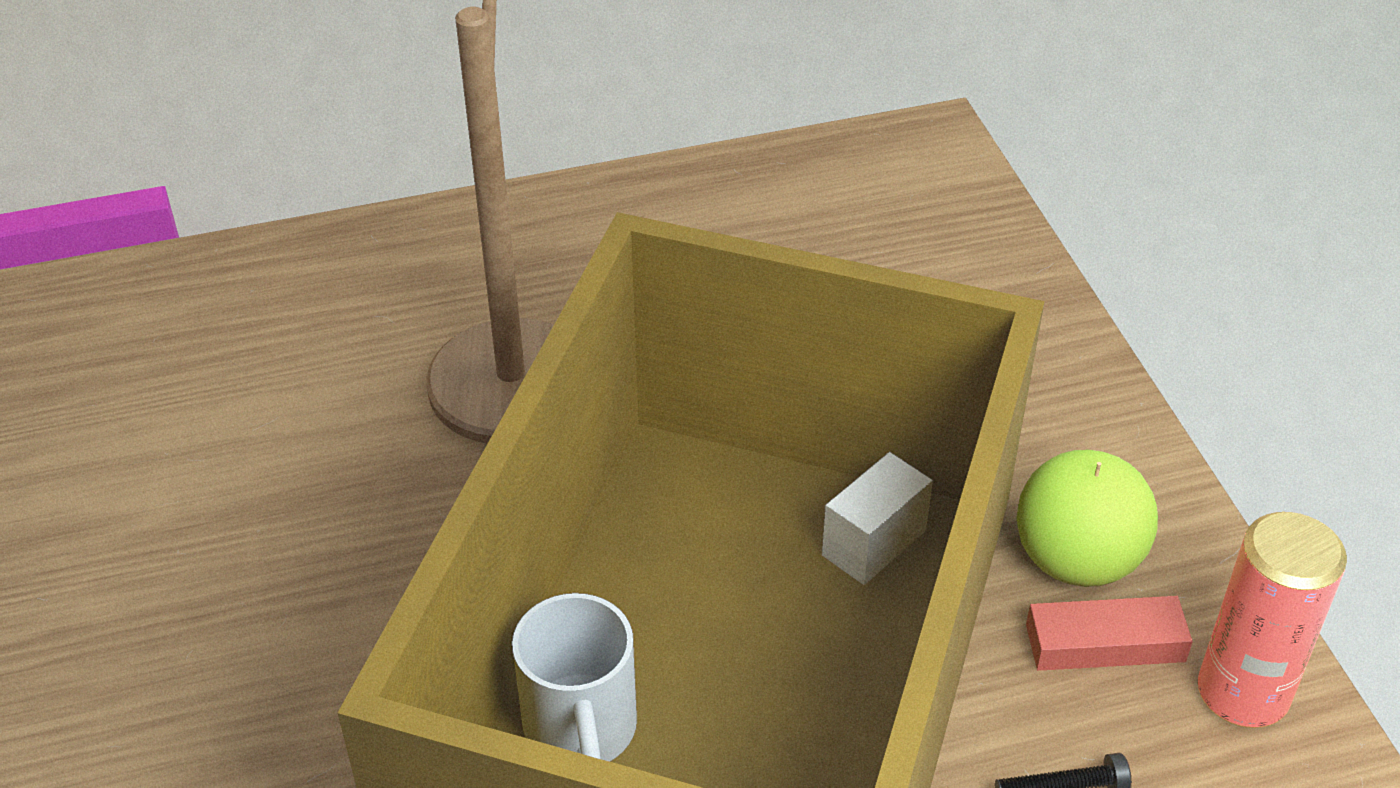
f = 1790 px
Could you tell me whether the can seen at (1270, 618) would fit into a gap 28 mm wide? no
Q: distance between the mug seen at (575, 657) and the can seen at (1270, 618)? Use mm. Tell me briefly. About 384 mm.
Confirm or deny: the block seen at (876, 518) is wider than 40 mm. yes
From the camera, how far is the mug seen at (575, 657)? Use mm. Tell me briefly. Somewhere near 1030 mm.
Work out how far the block seen at (876, 518) is from the camera's viewpoint. Use mm. Tell me briefly. Depth: 1067 mm.
